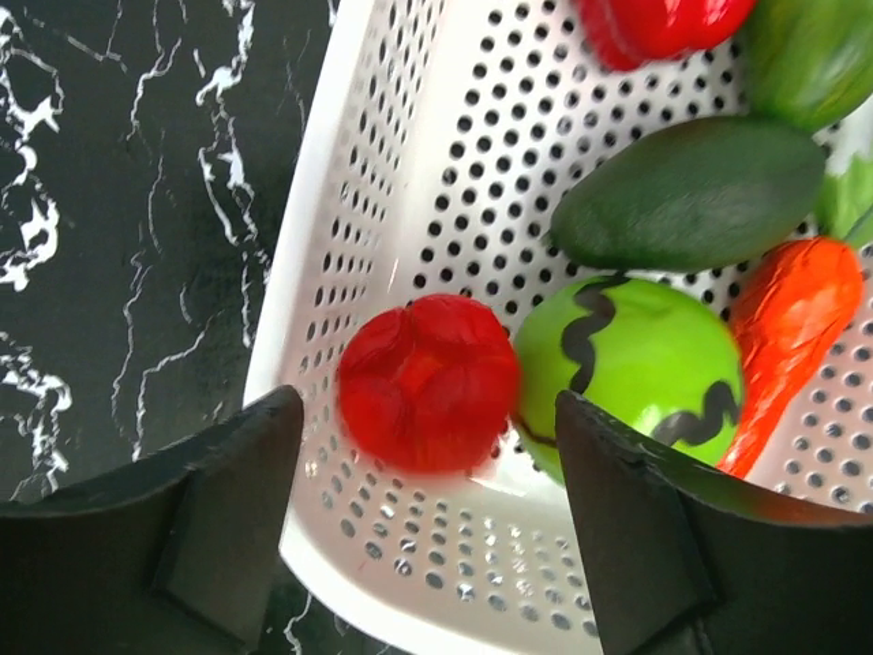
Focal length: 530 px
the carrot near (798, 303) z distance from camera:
20.4 cm.
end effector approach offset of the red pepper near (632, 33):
13.0 cm.
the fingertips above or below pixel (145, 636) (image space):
Above.
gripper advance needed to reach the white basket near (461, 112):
14.1 cm.
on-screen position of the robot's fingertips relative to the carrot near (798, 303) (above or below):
Below.
